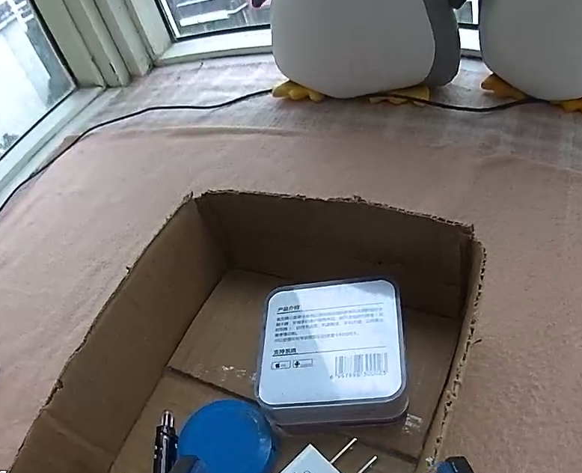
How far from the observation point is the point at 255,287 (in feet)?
0.926

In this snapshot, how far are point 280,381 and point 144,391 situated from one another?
0.306ft

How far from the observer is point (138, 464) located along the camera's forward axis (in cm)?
22.0

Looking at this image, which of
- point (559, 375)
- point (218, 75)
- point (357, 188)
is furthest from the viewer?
point (218, 75)

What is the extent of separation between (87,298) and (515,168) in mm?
333

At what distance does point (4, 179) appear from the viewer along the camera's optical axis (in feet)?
1.712

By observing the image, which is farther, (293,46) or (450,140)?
(293,46)

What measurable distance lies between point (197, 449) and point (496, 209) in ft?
0.768

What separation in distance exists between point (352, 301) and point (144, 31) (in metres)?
0.568

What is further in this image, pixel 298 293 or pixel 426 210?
pixel 426 210

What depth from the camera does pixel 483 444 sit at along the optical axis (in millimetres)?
185

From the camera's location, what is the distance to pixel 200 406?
23.6 centimetres

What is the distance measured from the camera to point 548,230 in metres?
0.265

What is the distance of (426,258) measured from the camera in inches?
8.59

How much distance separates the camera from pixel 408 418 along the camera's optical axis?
7.75 inches

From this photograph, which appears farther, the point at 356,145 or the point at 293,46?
the point at 293,46

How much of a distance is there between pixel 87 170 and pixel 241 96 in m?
0.186

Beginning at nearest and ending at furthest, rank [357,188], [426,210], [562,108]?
[426,210]
[357,188]
[562,108]

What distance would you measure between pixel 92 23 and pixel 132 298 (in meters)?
0.519

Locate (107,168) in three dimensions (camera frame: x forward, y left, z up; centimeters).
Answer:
(46.6, 19.4, 7.9)

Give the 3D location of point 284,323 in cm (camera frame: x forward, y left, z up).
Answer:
(22.3, 0.3, -4.2)

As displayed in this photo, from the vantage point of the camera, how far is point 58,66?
1.978 feet

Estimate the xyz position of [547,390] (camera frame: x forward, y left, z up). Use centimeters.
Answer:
(19.4, -12.7, -7.1)
